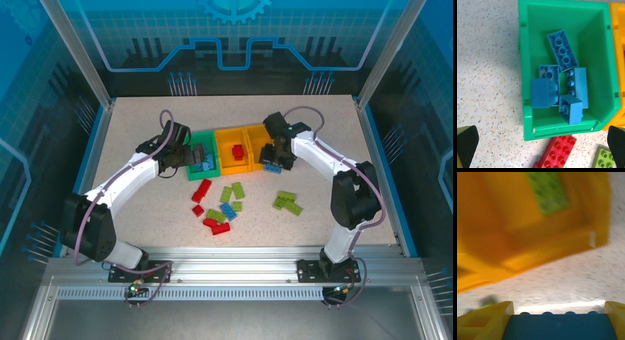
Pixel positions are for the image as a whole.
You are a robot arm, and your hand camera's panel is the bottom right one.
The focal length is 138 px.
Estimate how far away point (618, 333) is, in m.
0.07
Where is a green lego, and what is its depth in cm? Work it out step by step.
Pixel: (548, 189)
Edges: (534, 194), (562, 184)
Size in pixels = √((562 - 534)² + (194 - 184)²) = 30 px
Actual size ≈ 3.2 cm
Distance from the camera = focal length × actual size / size in pixels = 138 × 3.2 / 30 = 14.7 cm
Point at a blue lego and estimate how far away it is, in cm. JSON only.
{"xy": [558, 325], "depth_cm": 7.8}
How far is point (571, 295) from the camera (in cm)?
18.6
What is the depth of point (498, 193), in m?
0.17
